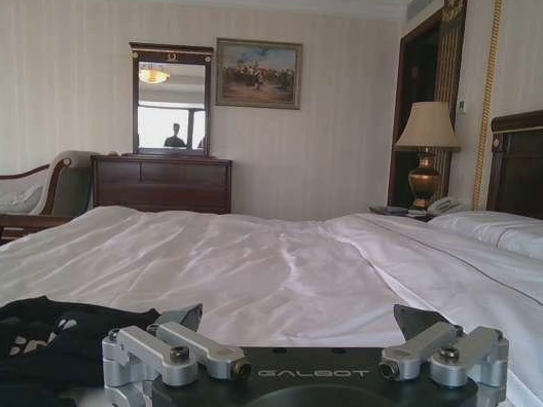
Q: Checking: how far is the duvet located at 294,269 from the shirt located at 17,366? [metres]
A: 0.67
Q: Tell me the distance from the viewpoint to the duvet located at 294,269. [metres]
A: 1.03
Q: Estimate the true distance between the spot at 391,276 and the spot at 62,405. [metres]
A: 0.72
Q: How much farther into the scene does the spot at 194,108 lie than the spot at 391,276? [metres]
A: 2.75
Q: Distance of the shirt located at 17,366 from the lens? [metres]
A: 0.45
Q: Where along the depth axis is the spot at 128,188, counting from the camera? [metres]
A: 3.28
